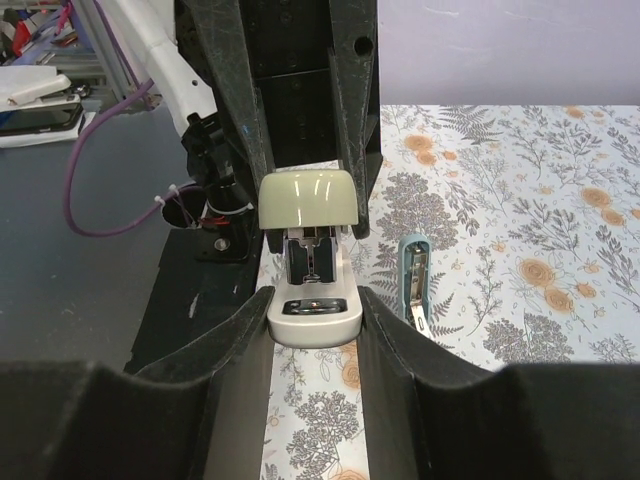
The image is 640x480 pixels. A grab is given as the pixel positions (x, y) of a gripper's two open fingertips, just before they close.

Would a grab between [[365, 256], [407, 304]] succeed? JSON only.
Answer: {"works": false, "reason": "misses"}

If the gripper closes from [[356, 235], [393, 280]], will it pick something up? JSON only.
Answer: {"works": false, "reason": "slips"}

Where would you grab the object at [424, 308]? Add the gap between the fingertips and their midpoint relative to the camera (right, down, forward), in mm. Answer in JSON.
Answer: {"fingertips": [[394, 278], [439, 265]], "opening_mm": 46, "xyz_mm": [91, 26, 372]}

